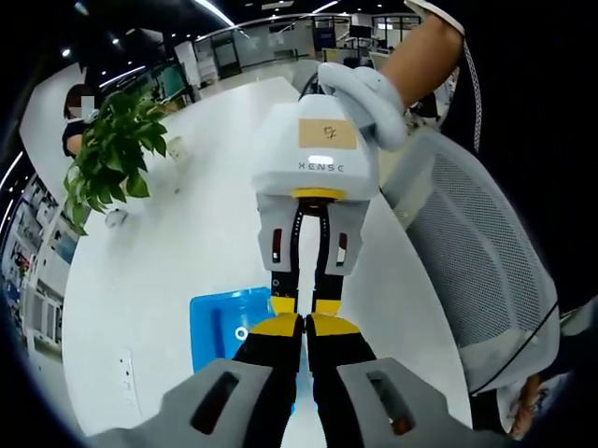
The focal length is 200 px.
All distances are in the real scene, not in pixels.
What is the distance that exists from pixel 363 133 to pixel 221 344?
30.5 cm

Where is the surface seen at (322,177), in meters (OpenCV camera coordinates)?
(0.009, -0.020, 0.082)

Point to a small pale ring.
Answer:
(241, 332)

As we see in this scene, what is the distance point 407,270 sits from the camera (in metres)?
0.274

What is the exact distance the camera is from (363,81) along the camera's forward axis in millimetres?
74

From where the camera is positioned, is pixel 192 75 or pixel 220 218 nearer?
pixel 220 218

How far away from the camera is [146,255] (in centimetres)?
34.9

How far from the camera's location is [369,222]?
1.100 feet

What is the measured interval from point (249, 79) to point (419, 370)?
17.474 feet

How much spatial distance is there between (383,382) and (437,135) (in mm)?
340

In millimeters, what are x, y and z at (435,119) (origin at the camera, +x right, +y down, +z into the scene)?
(1776, -1411, 1911)

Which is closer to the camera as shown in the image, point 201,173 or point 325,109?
point 325,109

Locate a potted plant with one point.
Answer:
(107, 159)

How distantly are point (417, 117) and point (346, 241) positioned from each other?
8.129 ft

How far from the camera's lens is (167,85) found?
952 millimetres

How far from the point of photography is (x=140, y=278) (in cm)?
31.4

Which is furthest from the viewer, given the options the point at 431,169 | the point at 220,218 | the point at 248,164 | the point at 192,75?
the point at 192,75

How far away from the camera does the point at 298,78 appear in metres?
0.936

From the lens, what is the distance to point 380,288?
0.264m
